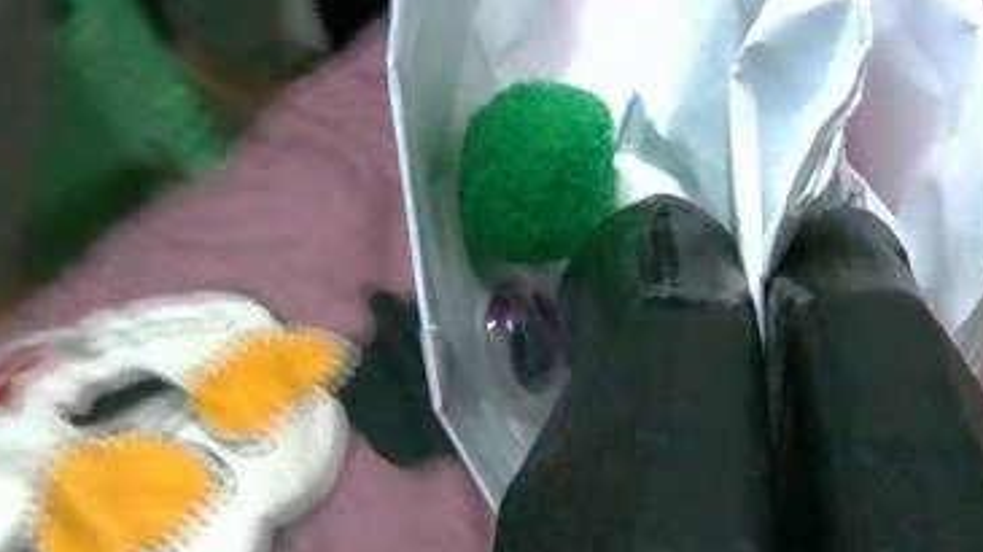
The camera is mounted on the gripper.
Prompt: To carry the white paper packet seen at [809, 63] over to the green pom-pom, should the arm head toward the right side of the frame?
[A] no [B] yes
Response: A

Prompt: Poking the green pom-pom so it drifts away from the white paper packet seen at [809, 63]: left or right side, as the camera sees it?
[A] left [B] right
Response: B

